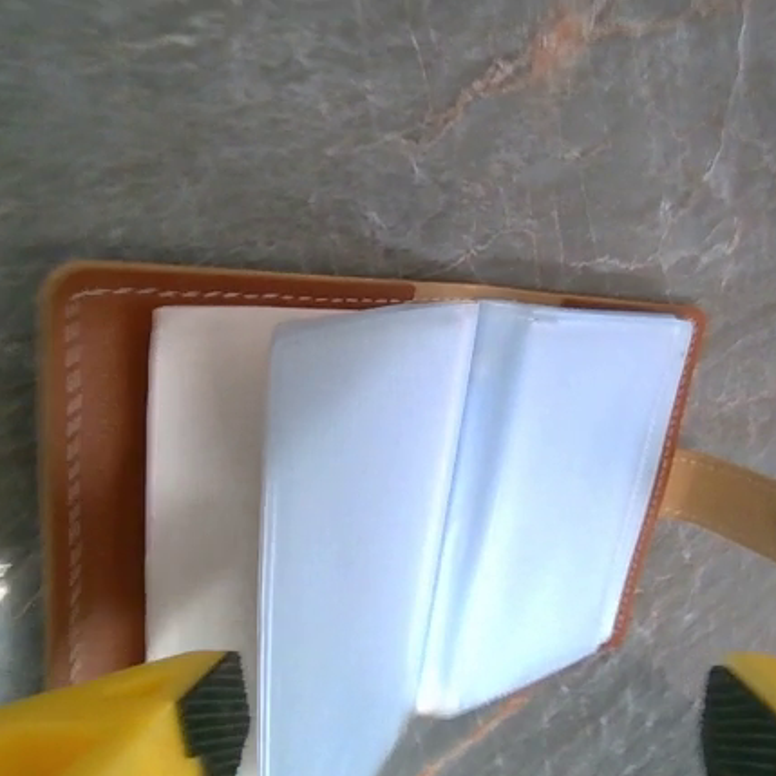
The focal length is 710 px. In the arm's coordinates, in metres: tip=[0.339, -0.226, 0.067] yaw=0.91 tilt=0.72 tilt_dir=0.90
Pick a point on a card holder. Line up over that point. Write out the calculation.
Card holder: at (94, 456)
Going straight down, the gripper lands at: (280, 515)
Gap right in the image ≈ -0.028 m
Gap up in the image ≈ 0.025 m
Image right, in the arm's axes = (cos(yaw), sin(yaw)) = (cos(0.91), sin(0.91)) = (0.614, 0.790)
Image up, in the arm's axes = (-sin(yaw), cos(yaw)) = (-0.790, 0.614)
Move = gap right × image right + gap up × image up = -0.028 × (0.614, 0.790) + 0.025 × (-0.790, 0.614) = (-0.037, -0.007) m
New position = tip + move = (0.339, -0.226) + (-0.037, -0.007) = (0.302, -0.233) m
Distance to move = √((-0.037)² + (-0.007)²) = 0.038 m
Lined up to begin with (within 0.02 m)? 0.038 ≥ 0.02, so no
